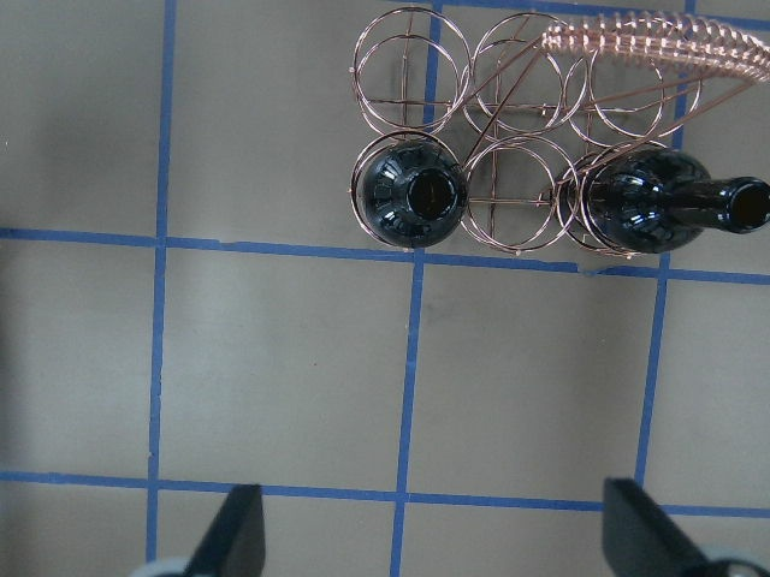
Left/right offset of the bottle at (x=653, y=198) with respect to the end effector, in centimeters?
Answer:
From here, 15.4 cm right.
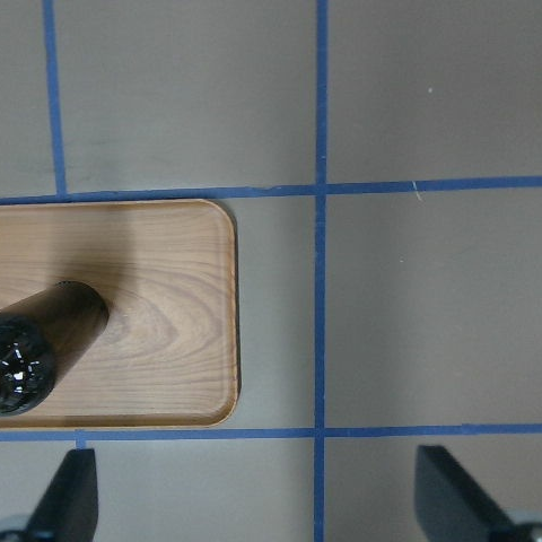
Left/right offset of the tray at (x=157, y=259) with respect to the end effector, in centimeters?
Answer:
From here, 6.4 cm left.
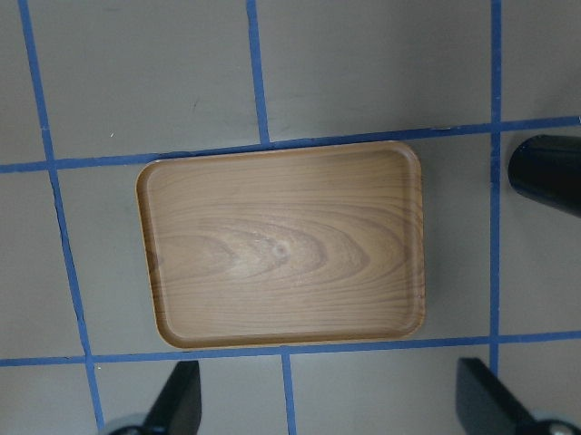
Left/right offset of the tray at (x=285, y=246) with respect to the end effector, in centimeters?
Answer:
From here, 2.1 cm left.
